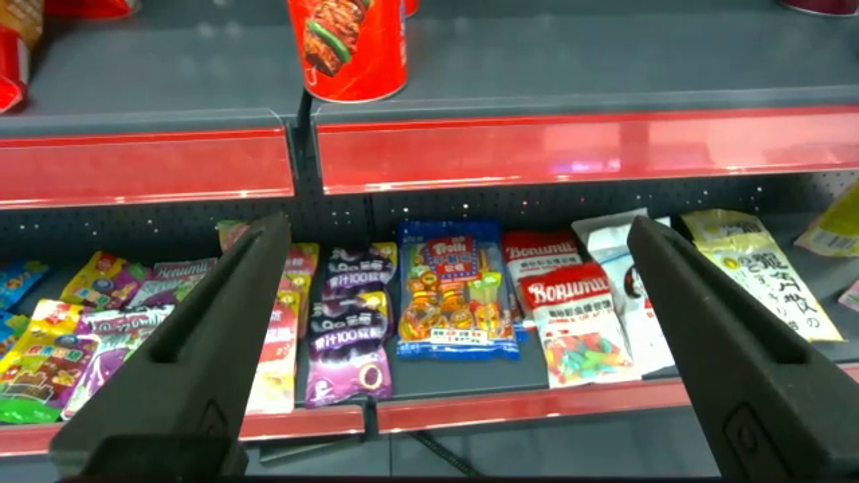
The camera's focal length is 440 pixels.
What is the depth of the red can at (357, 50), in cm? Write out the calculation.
True size ≈ 5.9 cm
Edge pixels: (299, 50), (404, 50)
Size in pixels = 404 − 299 = 105 px
Distance = focal length × true size ÷ size in pixels = 440 × 5.9 ÷ 105 = 24.7 cm
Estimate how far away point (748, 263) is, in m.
0.666
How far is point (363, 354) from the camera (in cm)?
57.0
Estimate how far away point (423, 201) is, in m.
0.694
